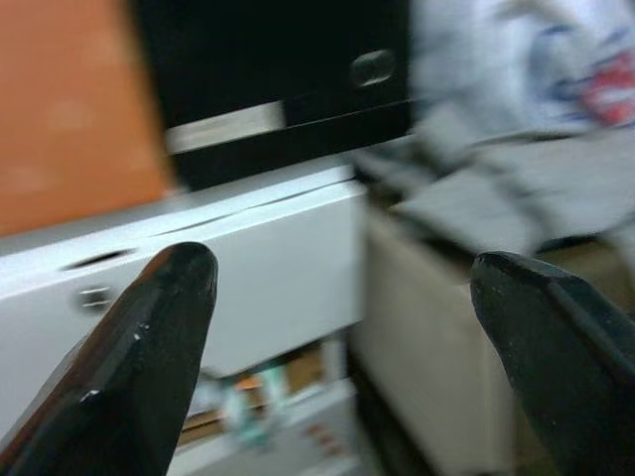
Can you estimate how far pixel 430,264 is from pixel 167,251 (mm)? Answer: 253 mm
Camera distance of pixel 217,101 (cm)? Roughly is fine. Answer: 26 cm
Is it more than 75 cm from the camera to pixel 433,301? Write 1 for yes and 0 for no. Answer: 0
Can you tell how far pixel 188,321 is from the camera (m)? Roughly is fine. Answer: 0.08 m
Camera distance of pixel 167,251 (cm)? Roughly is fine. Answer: 9 cm
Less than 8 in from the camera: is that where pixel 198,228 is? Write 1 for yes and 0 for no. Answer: 0
